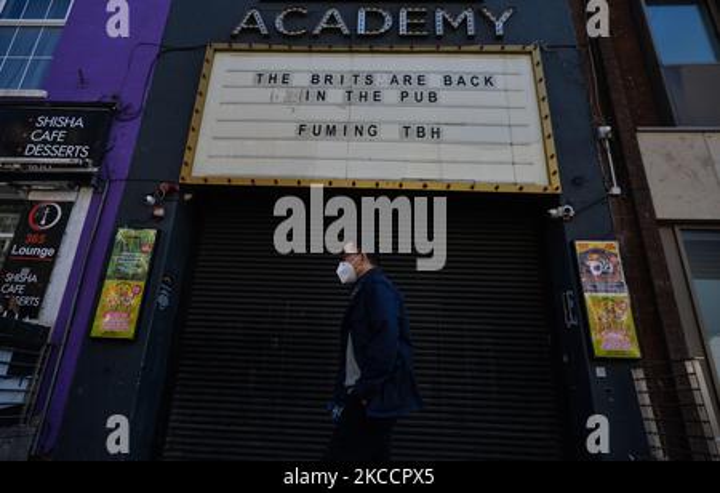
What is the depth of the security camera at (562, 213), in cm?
574.2
